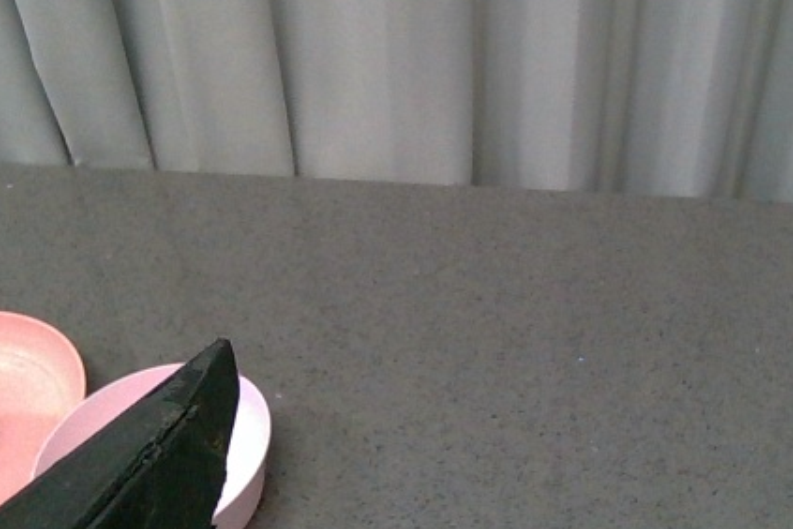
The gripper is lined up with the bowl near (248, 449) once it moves 13 cm to the left and 27 cm down.
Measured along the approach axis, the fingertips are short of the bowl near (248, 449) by 21 cm.
